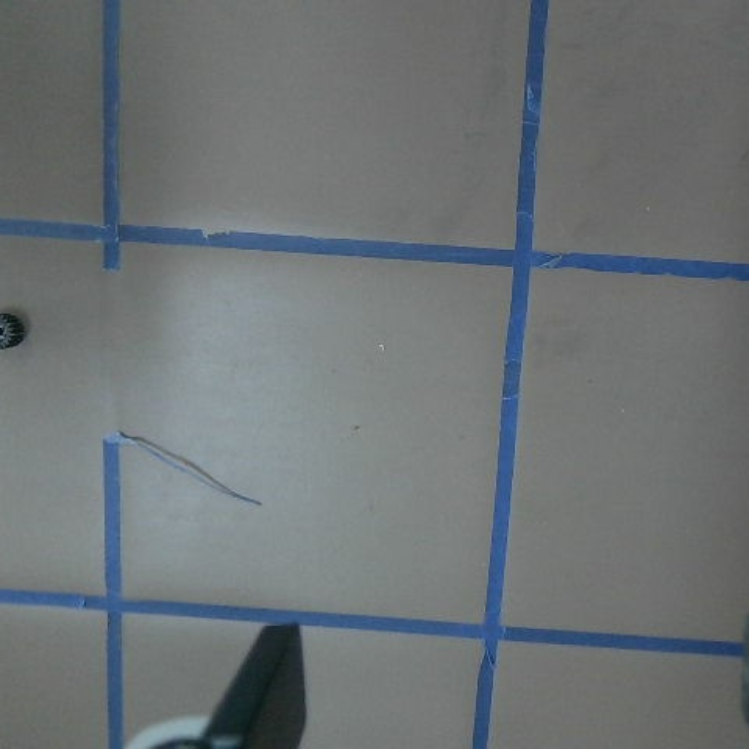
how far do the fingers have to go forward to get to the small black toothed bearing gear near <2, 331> Along the tool axis, the small black toothed bearing gear near <2, 331> sits beyond the tool tip by 286 millimetres.
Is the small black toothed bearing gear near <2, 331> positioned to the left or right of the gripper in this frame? To reach the small black toothed bearing gear near <2, 331>, the hand has to go left.
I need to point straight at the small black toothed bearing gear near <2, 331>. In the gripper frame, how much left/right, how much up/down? The alignment correction needed for the small black toothed bearing gear near <2, 331> in the end effector's frame is 294 millimetres to the left and 52 millimetres up.
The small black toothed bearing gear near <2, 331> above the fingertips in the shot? Yes.
